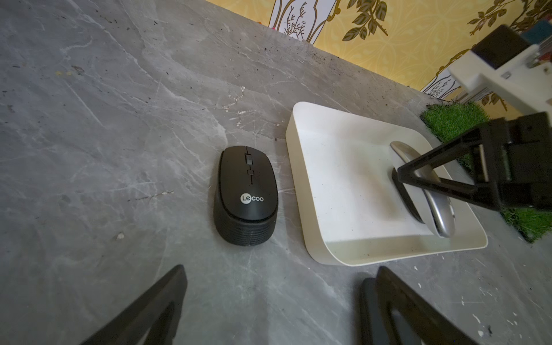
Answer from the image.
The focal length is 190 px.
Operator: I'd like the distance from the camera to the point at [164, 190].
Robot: 6.8 in
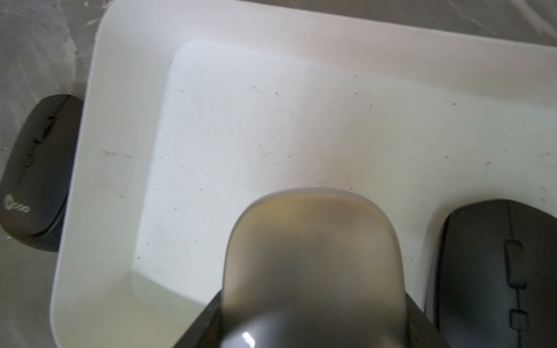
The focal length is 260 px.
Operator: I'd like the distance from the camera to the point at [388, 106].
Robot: 5.4 in
